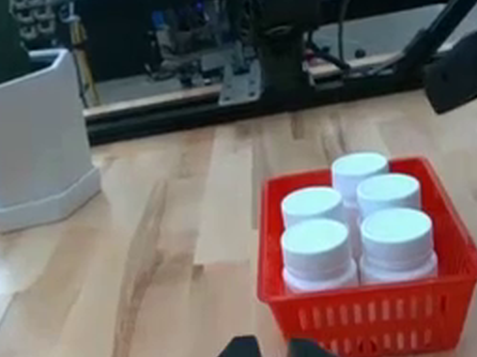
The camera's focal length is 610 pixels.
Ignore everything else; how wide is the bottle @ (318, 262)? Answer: 3.3 cm
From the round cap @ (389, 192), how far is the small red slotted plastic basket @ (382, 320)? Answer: 6.9 cm
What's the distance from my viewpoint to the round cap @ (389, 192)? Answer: 32.4 cm
